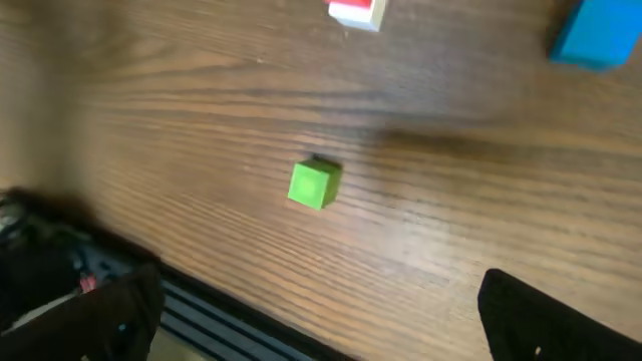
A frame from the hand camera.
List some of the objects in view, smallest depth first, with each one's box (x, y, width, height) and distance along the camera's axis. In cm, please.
blue block: [551, 0, 91, 71]; 14.9 cm
green cube: [288, 158, 54, 52]; 22.0 cm

